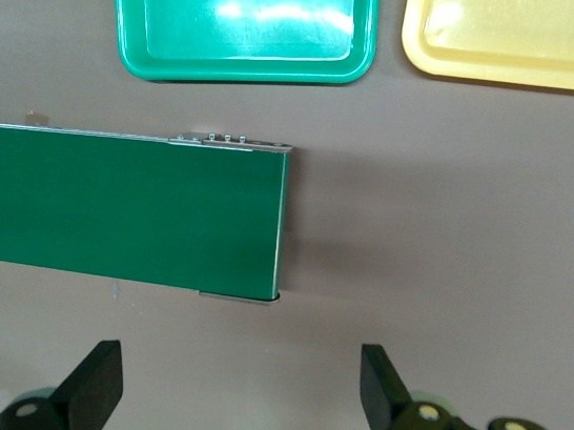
What would it take, sideways and vertically, for the arm to point at the green tray near (204, 15)? Give it in inches. Positive means right and down.
Answer: -2.2, -8.8
Distance the end effector must still advance to draw even with the green tray near (204, 15)? Give it in inches.
Answer: 10.8
